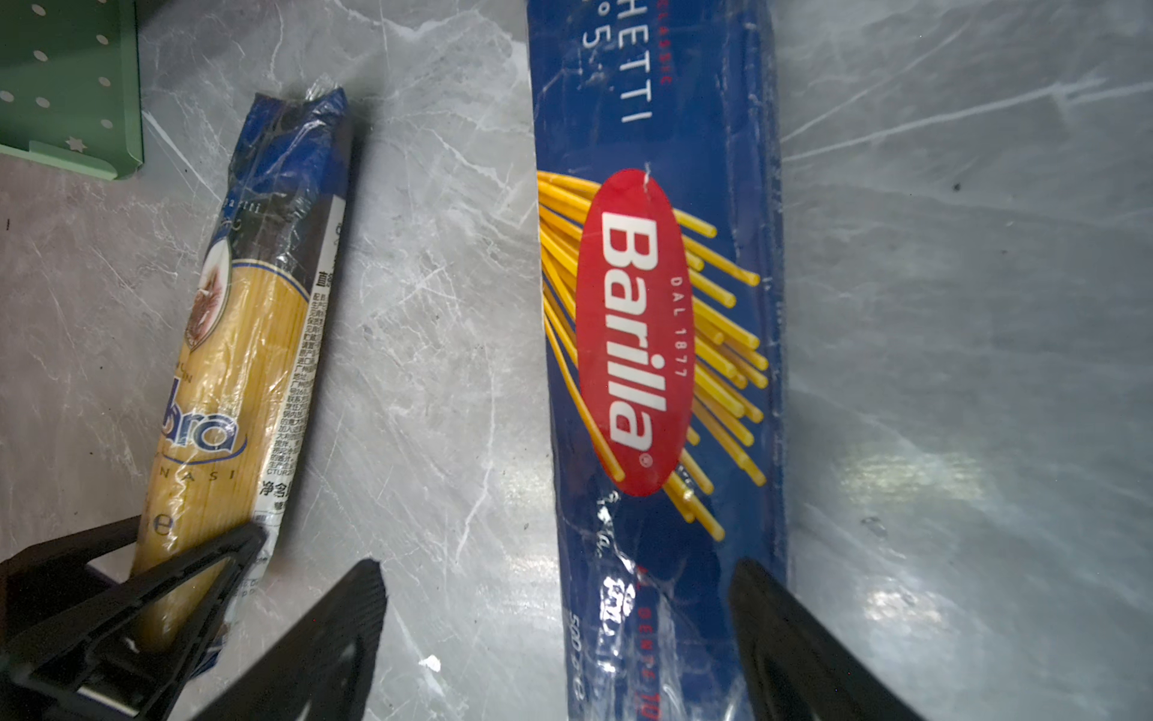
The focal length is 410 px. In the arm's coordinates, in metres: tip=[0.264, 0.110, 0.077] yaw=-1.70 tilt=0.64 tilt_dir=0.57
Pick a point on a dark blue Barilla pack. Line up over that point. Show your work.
Dark blue Barilla pack: pixel (655, 313)
Going straight down, the gripper lands at: (592, 539)
Error right in the picture ≈ 0.017 m
Error up in the picture ≈ 0.060 m
Picture right, in the arm's axes = (cos(yaw), sin(yaw)) = (cos(-1.70), sin(-1.70)) = (-0.129, -0.992)
Picture up, in the arm's axes = (-sin(yaw), cos(yaw)) = (0.992, -0.129)
Move = error right × picture right + error up × picture up = 0.017 × (-0.129, -0.992) + 0.060 × (0.992, -0.129) = (0.057, -0.025) m
Target = tip + move = (0.264, 0.110) + (0.057, -0.025) = (0.321, 0.085) m
Length of the move = √(0.057² + (-0.025)²) = 0.062 m
Lined up to begin with (within 0.02 m)? 0.062 ≥ 0.02, so no
